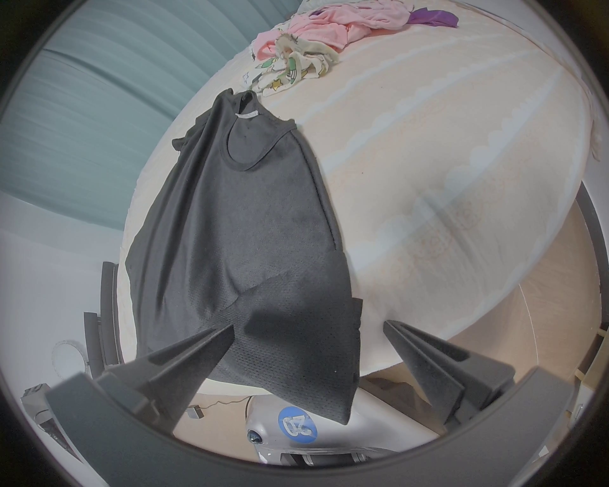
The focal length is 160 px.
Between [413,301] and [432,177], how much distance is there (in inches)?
3.08

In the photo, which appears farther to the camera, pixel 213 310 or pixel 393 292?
pixel 213 310

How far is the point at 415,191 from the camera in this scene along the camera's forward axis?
0.089 meters

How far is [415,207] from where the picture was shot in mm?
87

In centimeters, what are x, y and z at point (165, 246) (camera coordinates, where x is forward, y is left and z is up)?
(19.8, 20.3, -0.4)

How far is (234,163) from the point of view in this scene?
176 mm

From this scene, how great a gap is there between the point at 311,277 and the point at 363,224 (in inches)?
1.86

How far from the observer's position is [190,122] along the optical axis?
1.312ft

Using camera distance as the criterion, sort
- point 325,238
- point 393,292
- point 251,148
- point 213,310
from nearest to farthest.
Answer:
1. point 393,292
2. point 325,238
3. point 213,310
4. point 251,148

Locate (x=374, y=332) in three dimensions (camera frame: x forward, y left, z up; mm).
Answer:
(84, -41, -51)

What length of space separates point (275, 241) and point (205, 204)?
0.124 metres

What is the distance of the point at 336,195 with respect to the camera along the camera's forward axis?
4.46 inches

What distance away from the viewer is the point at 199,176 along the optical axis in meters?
0.221

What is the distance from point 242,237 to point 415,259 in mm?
136

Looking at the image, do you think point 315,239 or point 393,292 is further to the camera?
point 315,239

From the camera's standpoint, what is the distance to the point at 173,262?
19.7 centimetres

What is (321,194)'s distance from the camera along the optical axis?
0.114 meters

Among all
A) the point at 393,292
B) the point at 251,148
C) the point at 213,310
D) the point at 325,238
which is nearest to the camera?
the point at 393,292

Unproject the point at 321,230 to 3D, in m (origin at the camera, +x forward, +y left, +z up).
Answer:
(0.106, -0.011, 0.008)

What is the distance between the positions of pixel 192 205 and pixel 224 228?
0.292ft

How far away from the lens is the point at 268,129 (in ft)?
0.537

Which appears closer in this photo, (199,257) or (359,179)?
(359,179)

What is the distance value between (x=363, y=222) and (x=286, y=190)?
0.068 metres
